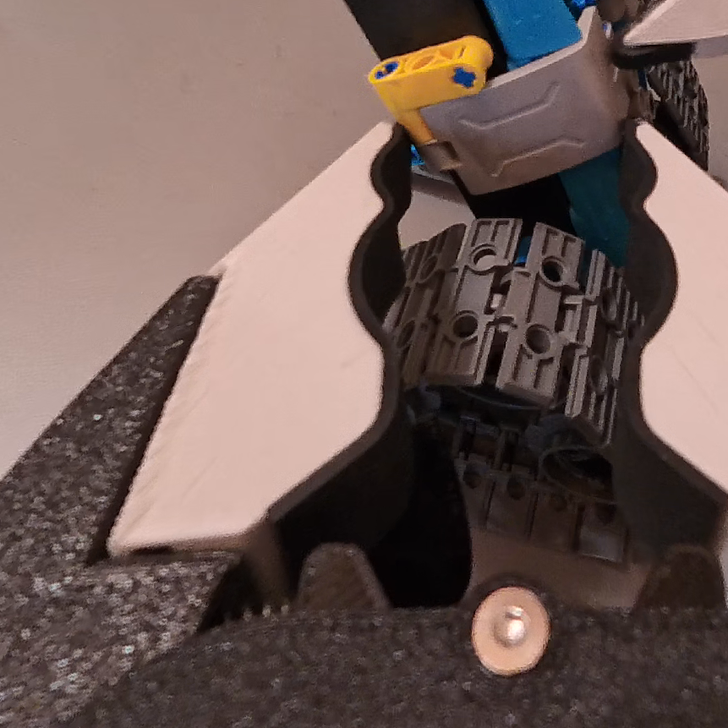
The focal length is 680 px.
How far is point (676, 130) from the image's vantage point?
0.150 meters

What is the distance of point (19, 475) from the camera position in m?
0.081

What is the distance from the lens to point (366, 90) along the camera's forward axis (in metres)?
0.266

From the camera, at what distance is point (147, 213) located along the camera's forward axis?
0.240 meters

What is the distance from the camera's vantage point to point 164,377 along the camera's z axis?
8.7cm

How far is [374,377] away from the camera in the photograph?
0.081 m

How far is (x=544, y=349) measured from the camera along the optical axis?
0.127 metres

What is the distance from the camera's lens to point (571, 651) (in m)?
0.055

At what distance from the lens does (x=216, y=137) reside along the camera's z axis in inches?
10.01
